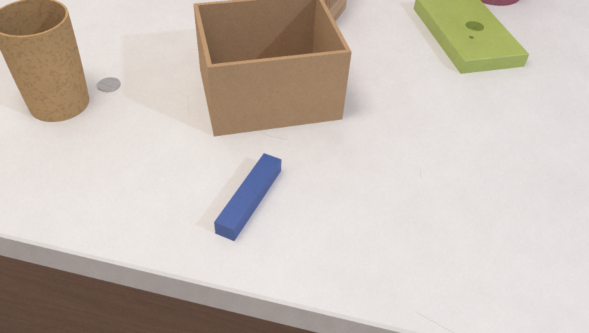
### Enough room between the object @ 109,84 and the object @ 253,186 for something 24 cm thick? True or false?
False.

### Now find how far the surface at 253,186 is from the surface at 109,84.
About 19 cm.

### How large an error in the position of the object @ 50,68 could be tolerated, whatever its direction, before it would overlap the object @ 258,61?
About 10 cm.

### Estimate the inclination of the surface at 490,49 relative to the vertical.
About 90 degrees.

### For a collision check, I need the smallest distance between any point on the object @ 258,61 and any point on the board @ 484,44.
About 14 cm.

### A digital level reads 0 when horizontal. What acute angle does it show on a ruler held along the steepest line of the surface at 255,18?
About 90 degrees.

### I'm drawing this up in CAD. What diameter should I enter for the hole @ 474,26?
About 2 cm.

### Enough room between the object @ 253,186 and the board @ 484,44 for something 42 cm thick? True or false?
False.

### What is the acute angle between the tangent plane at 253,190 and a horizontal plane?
About 0 degrees.

